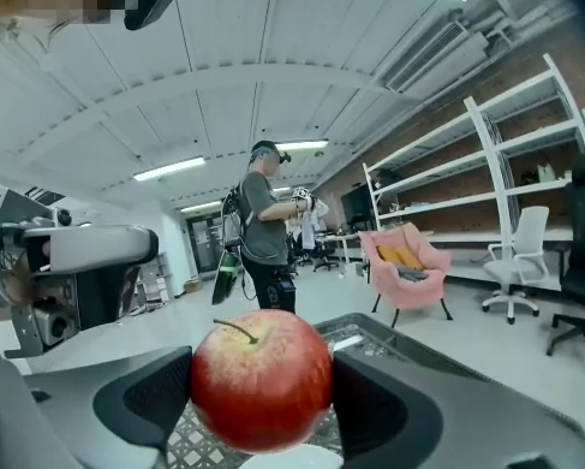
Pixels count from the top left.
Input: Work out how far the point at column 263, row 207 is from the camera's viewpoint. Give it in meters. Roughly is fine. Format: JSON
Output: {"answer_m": 0.97}
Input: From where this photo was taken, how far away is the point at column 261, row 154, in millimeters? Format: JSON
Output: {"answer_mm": 1132}
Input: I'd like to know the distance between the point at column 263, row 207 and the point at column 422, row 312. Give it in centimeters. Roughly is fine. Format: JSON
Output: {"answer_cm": 160}
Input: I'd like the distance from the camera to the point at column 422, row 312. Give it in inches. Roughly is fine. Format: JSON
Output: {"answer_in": 54}
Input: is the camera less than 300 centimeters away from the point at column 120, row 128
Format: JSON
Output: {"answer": true}
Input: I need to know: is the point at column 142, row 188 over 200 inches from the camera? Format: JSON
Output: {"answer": false}
